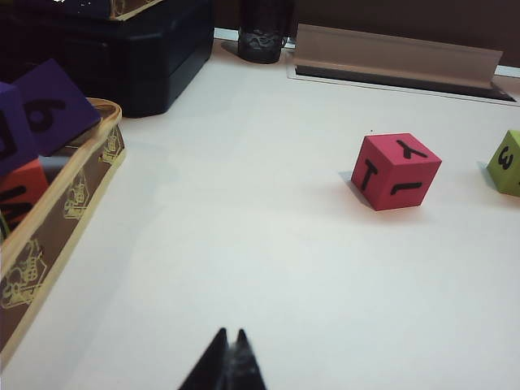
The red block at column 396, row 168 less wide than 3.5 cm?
no
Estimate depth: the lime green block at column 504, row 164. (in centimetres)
around 38.9 cm
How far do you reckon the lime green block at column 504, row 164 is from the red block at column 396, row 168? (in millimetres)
around 161 mm
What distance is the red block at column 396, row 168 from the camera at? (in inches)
around 12.2 in
